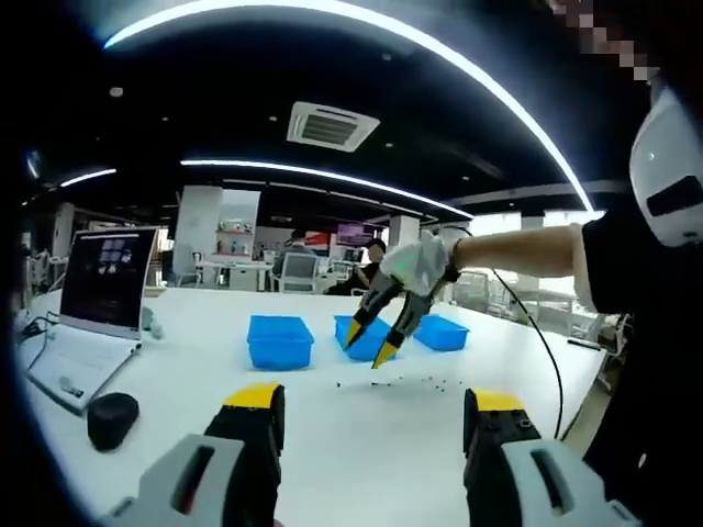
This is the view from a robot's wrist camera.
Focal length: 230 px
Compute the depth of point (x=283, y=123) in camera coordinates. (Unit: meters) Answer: 2.15
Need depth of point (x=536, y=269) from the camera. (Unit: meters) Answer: 0.26
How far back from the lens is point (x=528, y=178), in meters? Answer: 2.71
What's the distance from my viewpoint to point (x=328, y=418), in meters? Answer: 0.26
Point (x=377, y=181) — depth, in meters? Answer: 3.96
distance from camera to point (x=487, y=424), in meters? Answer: 0.07
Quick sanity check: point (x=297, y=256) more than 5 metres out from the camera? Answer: No
